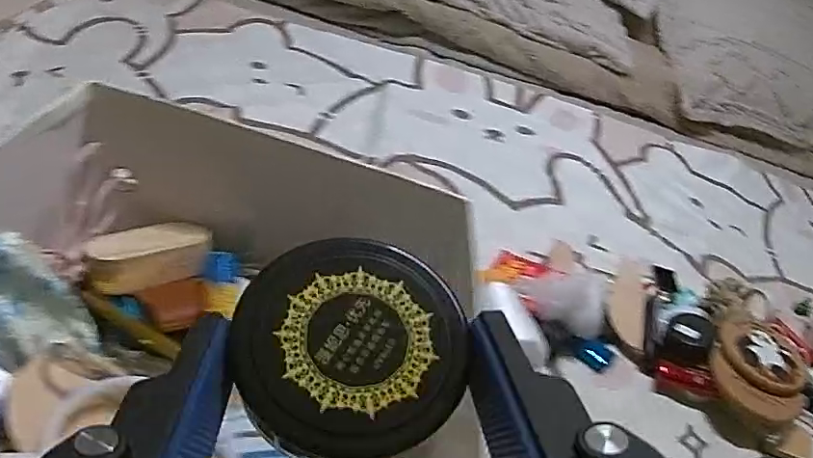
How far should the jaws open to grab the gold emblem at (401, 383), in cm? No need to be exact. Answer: 3 cm
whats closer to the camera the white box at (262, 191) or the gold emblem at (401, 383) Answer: the gold emblem
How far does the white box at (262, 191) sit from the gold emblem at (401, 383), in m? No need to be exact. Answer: 0.28 m
